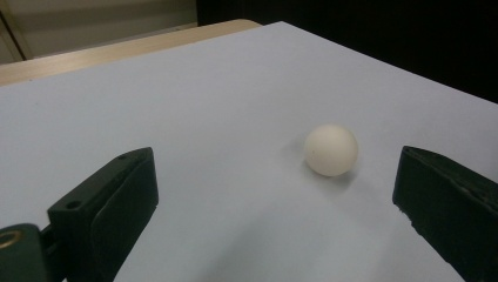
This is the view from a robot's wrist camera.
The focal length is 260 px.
[INFO] the white ball located at (330, 145) observed depth (metres): 0.181
[INFO] true width of the white ball located at (330, 145) (metres): 0.037
